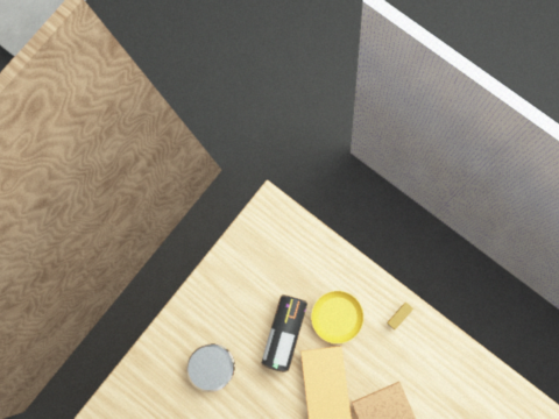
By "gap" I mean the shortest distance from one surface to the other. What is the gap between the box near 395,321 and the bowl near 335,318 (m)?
0.043 m.

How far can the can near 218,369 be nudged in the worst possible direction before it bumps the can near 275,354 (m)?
0.051 m.

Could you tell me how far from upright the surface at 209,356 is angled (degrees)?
90°.

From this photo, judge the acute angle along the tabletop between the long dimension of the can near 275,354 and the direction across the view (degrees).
74°.

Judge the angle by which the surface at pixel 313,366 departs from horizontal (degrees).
0°.

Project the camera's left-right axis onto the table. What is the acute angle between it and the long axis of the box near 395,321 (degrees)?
47°.

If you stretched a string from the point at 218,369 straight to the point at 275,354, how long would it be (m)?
0.110 m.

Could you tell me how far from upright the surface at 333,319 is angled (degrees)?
90°.

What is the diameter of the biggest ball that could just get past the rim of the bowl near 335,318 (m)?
0.094 m.

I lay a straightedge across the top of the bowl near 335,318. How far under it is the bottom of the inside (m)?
0.019 m.

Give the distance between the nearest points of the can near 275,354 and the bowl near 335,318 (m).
0.011 m.

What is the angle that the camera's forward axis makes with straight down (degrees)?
10°.

